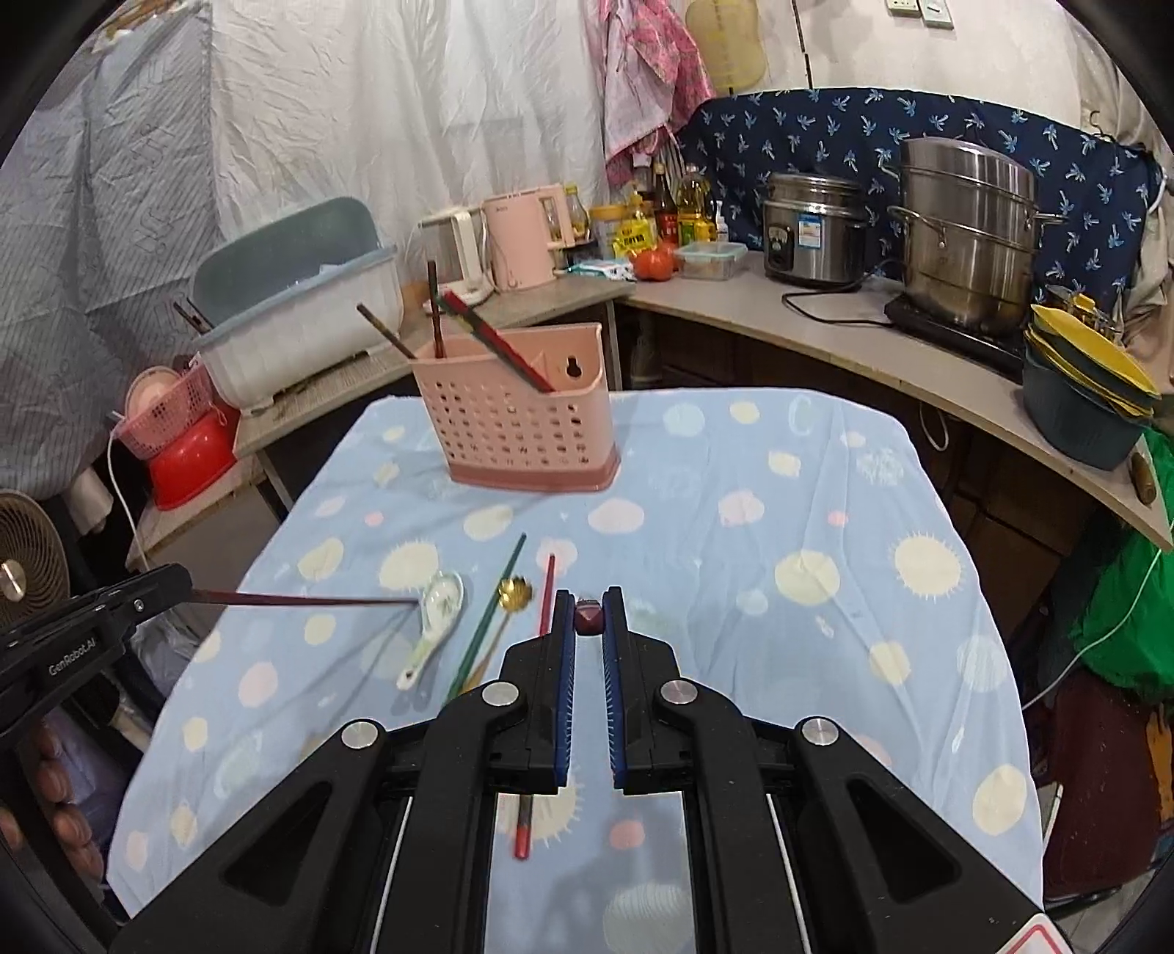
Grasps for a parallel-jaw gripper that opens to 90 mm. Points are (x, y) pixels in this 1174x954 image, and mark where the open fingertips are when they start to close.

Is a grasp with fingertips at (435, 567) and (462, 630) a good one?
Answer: No

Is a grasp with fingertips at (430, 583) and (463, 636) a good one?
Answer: No

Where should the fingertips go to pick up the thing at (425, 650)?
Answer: [[406, 654], [465, 642]]

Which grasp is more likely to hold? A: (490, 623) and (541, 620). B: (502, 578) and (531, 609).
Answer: B

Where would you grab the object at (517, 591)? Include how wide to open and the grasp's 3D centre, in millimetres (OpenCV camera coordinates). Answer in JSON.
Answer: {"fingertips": [[486, 595], [548, 592]], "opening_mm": 52, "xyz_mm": [-58, 79, 348]}

